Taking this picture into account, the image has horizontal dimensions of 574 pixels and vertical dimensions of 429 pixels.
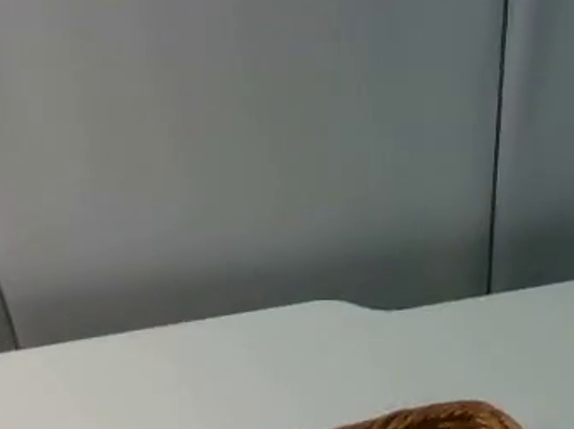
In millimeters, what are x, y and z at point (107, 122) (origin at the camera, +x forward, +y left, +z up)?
(759, 126, 64)

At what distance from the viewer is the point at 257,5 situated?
72.4cm

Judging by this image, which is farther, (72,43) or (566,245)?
(566,245)

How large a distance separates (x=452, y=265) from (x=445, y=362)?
145mm

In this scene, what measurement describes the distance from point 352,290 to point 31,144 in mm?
287

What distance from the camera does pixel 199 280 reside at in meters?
0.85

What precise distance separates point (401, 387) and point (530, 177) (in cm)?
22.3

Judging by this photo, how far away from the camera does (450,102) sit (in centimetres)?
79.3

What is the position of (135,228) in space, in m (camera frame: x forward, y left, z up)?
(0.814, 0.116, -0.011)

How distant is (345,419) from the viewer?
71.4 centimetres

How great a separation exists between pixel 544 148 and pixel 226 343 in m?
0.30

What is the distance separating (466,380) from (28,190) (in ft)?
1.14

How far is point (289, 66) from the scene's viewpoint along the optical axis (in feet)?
2.48

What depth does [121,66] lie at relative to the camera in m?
0.74

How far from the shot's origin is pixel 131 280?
2.763 ft

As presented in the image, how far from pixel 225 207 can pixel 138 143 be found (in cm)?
8.7

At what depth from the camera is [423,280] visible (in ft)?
2.91

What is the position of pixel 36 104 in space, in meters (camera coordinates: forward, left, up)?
(0.742, 0.171, 0.075)

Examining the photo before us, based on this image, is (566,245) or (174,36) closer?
(174,36)

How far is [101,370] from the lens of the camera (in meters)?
0.78
